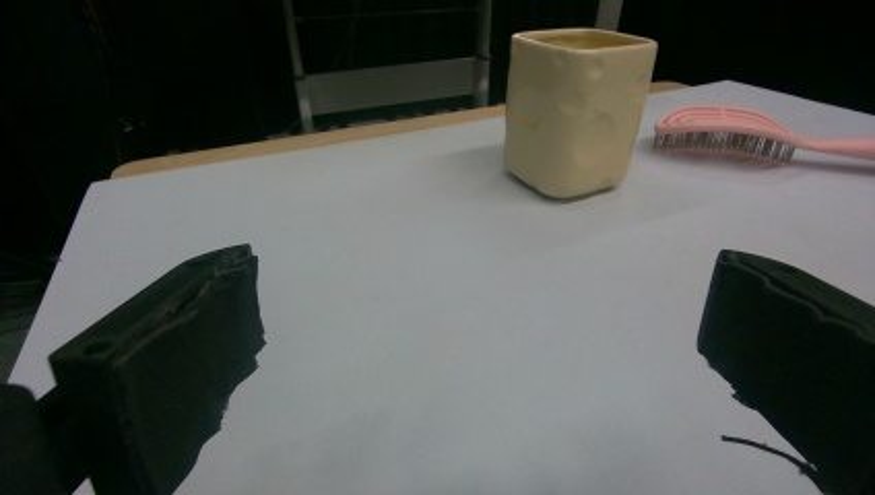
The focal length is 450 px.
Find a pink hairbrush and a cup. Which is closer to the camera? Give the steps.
Pink hairbrush: at (731, 130), depth ~ 40.5 cm
Cup: at (580, 69), depth ~ 28.9 cm
Depths: 28.9 < 40.5
Closer to the camera: cup
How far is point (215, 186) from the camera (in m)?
0.375
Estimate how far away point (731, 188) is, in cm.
36.9
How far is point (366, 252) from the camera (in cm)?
29.4
